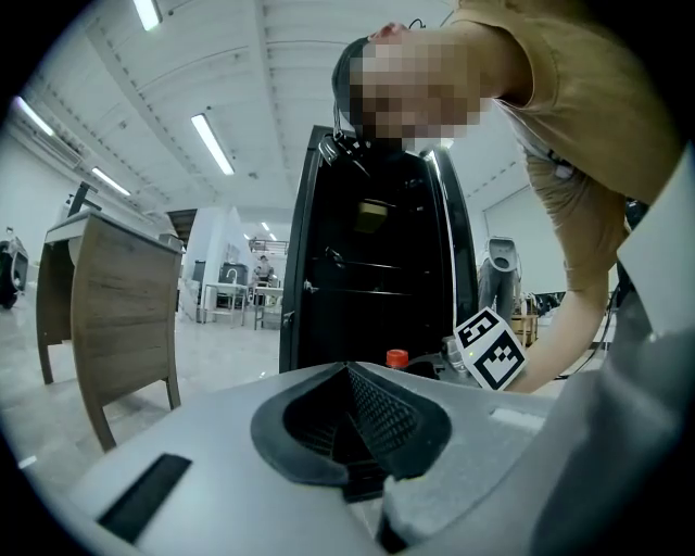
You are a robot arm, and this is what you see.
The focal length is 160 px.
Give an estimate of the distance between the point at (247,316) and the point at (460,174). Give it in metres. Round it. 5.2 meters.
Give an estimate of the distance between the point at (274,314) and the point at (270,355). Give it in metres. Round it. 1.8 meters.
Give an estimate of the distance between the point at (323,133) and the point at (485,218). Give it in metres. Round it. 4.1 meters.
Which is the far one, the point at (323,133) or the point at (274,314)? The point at (274,314).
is the point at (485,218) further away than 5.3 meters from cam No.
So how far away from us is the point at (460,174) in this picture? Give it in metres. Round it. 2.4 meters.
